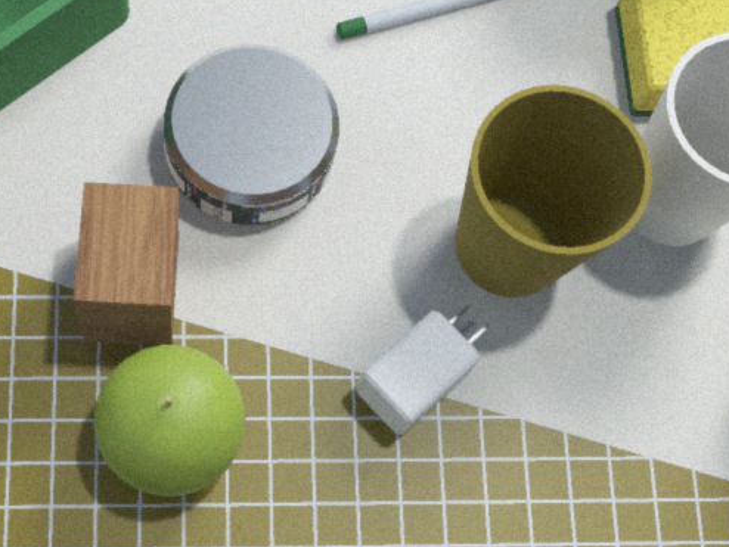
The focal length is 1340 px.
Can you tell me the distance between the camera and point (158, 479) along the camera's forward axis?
570 millimetres

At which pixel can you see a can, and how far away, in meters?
[250, 134], 0.639 meters

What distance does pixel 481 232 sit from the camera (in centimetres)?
59.9

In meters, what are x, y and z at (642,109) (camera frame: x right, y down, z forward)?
(0.142, -0.084, 0.699)

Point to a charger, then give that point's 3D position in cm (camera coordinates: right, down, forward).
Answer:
(419,370), at (2.5, 4.4, 61.4)

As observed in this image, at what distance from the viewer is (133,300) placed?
57.5 cm

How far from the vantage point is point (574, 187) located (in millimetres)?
650

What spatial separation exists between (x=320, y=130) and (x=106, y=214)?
0.386ft

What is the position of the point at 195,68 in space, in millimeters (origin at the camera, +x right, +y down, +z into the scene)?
(-82, -99, 647)

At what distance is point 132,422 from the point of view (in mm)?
564

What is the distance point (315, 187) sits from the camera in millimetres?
649

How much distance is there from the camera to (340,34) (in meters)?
0.70

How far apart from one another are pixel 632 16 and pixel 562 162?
0.11m

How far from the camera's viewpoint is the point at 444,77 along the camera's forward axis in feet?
2.30
